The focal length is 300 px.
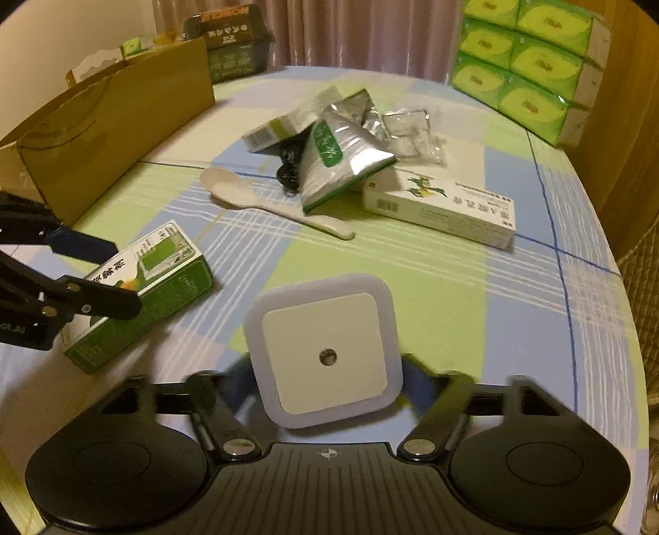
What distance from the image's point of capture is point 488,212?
8.35 inches

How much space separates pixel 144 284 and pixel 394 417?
0.162 m

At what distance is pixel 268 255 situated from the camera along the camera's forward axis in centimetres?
22.0

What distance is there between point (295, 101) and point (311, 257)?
1.094ft

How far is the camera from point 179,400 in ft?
0.257

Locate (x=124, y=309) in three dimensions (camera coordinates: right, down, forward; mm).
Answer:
(-111, 14, 141)

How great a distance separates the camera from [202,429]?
6.3cm

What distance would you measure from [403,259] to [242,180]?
0.551ft

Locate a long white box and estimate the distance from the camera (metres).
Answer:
(441, 206), 0.217 metres

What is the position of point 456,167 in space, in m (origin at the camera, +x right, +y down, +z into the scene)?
(0.137, -0.126, 0.293)

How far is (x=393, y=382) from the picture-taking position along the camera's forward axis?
118mm

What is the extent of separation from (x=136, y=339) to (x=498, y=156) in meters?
0.416

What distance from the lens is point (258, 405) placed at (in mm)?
139

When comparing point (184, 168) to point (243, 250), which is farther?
point (184, 168)

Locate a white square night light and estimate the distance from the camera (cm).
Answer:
(323, 354), 11.4 cm

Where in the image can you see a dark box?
[235,41]

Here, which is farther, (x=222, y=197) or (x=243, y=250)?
(x=222, y=197)

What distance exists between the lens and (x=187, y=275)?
17.7 centimetres

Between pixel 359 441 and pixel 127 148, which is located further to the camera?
pixel 127 148

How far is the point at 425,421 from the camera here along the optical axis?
66 mm

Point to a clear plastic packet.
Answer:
(412, 132)
